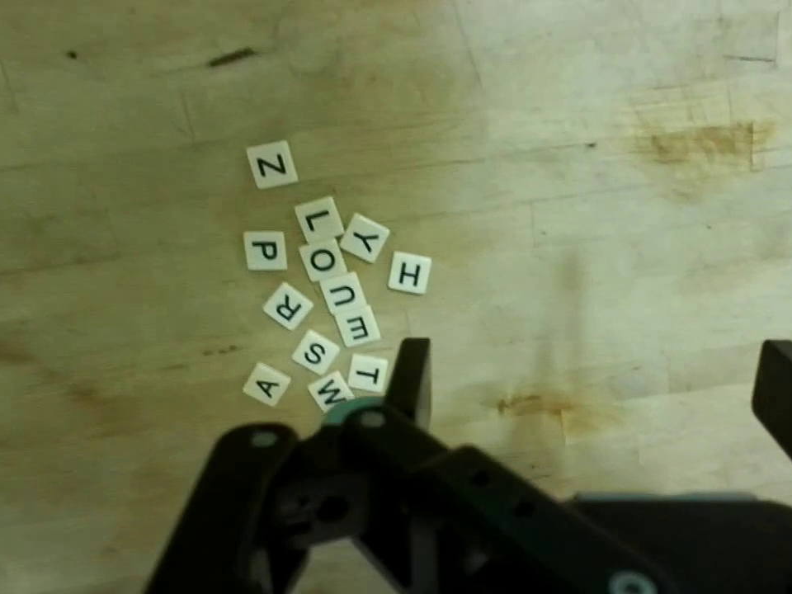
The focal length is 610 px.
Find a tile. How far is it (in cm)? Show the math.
Position in the image: (272, 167)
Edge pixels: (267, 144), (276, 186)
Apparent size = √((276 − 267)² + (186 − 144)²) = 43 px
Actual size ≈ 1.9 cm
Distance from the camera = focal length × actual size / apparent size = 610 × 1.9 / 43 = 27.0 cm
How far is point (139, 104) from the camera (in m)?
0.268
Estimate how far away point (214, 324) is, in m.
0.304
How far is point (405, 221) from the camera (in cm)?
29.2
